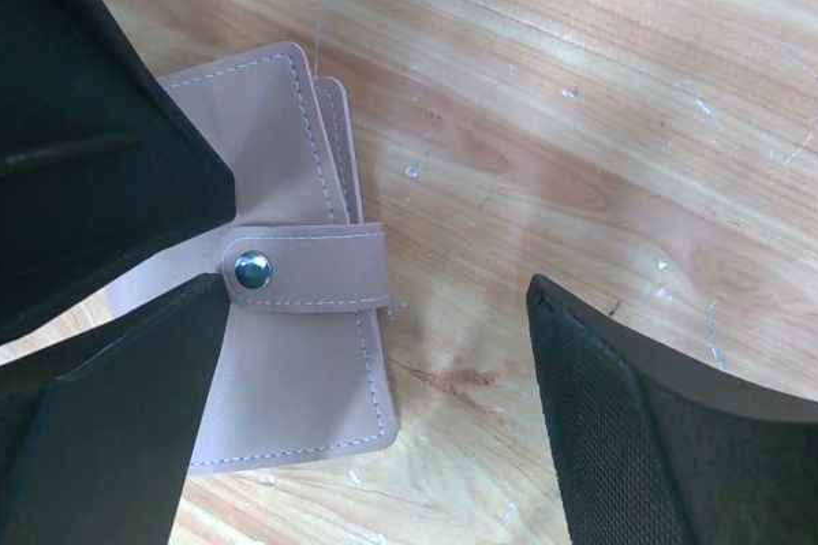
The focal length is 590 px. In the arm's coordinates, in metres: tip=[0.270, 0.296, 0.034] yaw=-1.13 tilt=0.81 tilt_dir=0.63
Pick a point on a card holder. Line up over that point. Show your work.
Card holder: pixel (299, 407)
Going straight down, the gripper lands at: (369, 291)
Error right in the picture ≈ -0.020 m
Error up in the picture ≈ -0.033 m
Picture right, in the arm's axes = (cos(yaw), sin(yaw)) = (cos(-1.13), sin(-1.13)) = (0.427, -0.904)
Picture up, in the arm's axes = (-sin(yaw), cos(yaw)) = (0.904, 0.427)
Move = error right × picture right + error up × picture up = -0.020 × (0.427, -0.904) + (-0.033) × (0.904, 0.427) = (-0.038, 0.004) m
Goal = tip + move = (0.270, 0.296) + (-0.038, 0.004) = (0.232, 0.300) m
Length of the move = √((-0.038)² + 0.004²) = 0.038 m
Lined up to begin with (within 0.02 m)? 0.038 ≥ 0.02, so no
